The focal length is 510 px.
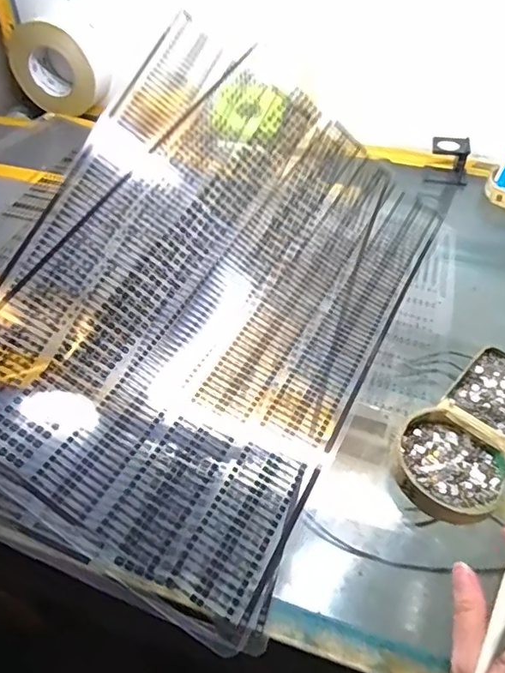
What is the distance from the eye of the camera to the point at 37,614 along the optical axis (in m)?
0.557

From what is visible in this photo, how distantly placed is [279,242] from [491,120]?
0.494 metres

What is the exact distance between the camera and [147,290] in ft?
1.494

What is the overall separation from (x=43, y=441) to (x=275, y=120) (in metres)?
0.387

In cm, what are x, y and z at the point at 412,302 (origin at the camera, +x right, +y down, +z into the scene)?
(16.4, -3.7, 53.5)

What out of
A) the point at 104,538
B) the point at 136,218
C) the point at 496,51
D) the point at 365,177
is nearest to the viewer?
the point at 104,538

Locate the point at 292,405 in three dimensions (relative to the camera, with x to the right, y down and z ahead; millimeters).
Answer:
(33, 56, 438)

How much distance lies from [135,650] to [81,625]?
0.215 feet

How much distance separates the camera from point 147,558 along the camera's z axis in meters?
0.355

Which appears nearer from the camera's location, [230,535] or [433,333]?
[230,535]

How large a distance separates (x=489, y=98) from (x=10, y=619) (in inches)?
36.71

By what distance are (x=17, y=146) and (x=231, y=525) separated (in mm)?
678

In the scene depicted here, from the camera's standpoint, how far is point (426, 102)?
790 mm

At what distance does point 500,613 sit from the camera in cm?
31.8

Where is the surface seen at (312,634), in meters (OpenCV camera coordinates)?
(0.037, 0.189, 0.343)

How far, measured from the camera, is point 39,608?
559mm

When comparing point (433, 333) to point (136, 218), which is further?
point (433, 333)

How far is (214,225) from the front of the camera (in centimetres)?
49.0

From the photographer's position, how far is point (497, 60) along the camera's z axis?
2.461 feet

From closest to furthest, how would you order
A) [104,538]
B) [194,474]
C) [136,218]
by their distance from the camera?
1. [104,538]
2. [194,474]
3. [136,218]

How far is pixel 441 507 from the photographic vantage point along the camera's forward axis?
1.257ft

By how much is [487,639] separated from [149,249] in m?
0.369

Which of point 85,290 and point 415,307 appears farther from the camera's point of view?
point 415,307
